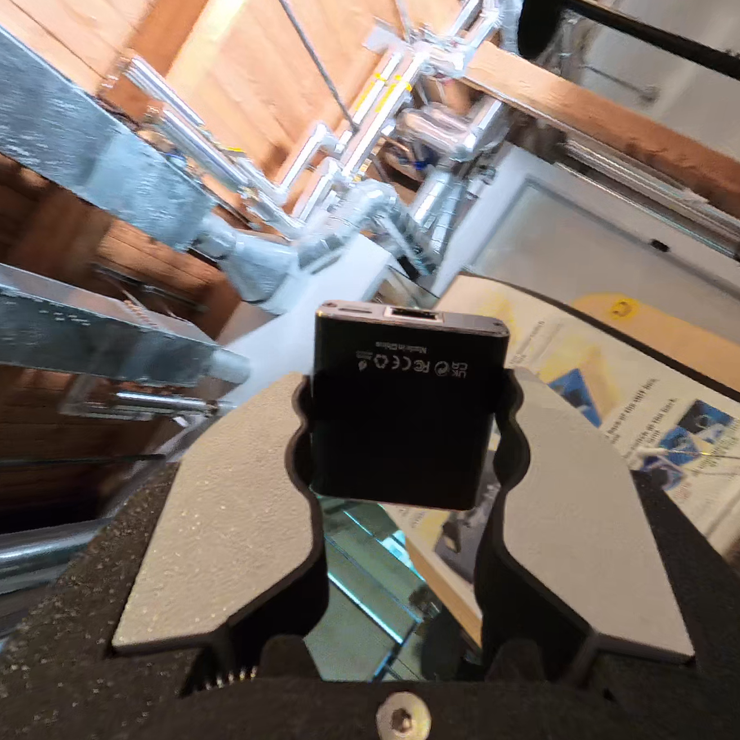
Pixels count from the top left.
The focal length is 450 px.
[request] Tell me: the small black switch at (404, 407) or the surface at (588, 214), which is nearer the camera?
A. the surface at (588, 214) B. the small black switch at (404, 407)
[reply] B.
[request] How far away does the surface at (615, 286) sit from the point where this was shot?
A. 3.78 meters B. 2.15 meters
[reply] A.
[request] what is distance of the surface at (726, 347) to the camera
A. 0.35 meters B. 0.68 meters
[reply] A.
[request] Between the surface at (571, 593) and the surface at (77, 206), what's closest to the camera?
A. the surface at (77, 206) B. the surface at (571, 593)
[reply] B.
